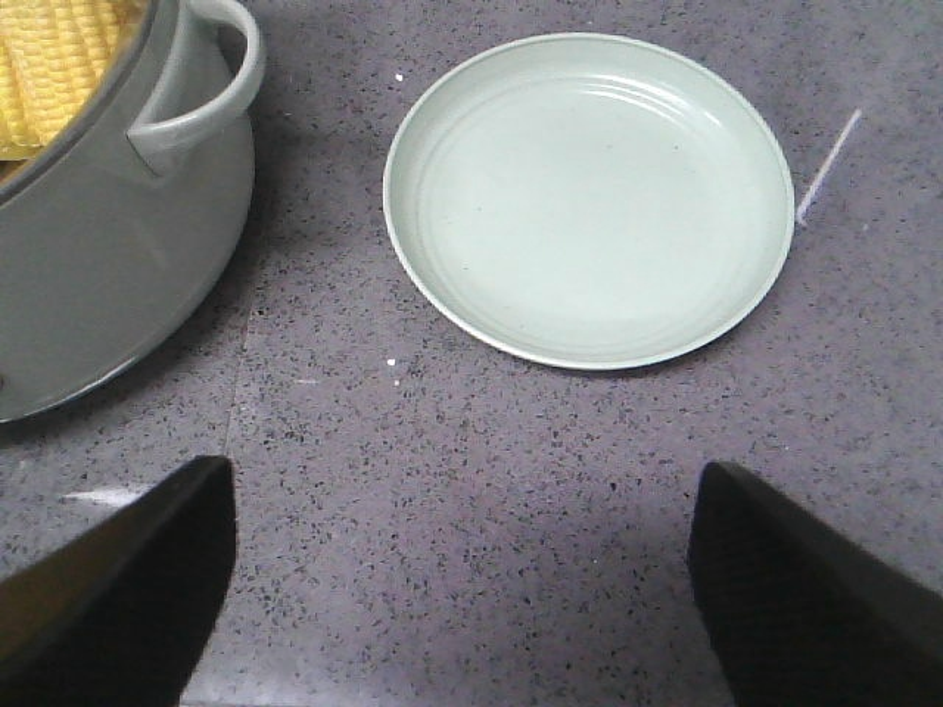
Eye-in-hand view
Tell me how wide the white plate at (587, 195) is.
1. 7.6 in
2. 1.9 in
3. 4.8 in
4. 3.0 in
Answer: 1
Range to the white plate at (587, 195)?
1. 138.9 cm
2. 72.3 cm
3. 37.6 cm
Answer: 3
